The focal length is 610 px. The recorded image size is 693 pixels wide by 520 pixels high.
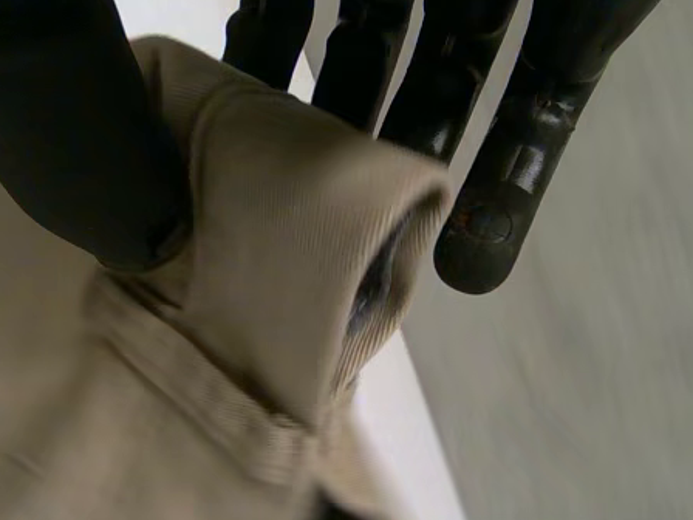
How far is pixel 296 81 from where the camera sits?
654 millimetres

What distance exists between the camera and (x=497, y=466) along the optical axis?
0.66m

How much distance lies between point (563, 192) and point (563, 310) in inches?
4.53

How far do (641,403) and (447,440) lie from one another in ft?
0.64

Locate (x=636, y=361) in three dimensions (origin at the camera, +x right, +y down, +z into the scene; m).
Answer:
(0.273, 0.096, 0.600)

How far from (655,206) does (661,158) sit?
0.143ft

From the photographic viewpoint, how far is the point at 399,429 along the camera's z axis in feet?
1.91

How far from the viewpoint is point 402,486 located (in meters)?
0.54

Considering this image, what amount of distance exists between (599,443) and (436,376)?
16.9 cm

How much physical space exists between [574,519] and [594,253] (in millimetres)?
269

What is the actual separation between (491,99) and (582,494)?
405mm

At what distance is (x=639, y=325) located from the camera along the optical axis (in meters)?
0.60

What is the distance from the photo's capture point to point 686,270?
1.905ft

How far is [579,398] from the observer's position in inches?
24.48

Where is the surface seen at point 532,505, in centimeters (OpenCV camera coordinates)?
(19.2, 25.5, 64.4)

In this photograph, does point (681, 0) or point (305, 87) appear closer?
point (681, 0)

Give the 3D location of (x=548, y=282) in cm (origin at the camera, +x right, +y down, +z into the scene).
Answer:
(19.9, 2.3, 62.6)

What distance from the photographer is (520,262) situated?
2.084ft

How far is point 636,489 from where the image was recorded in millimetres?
607
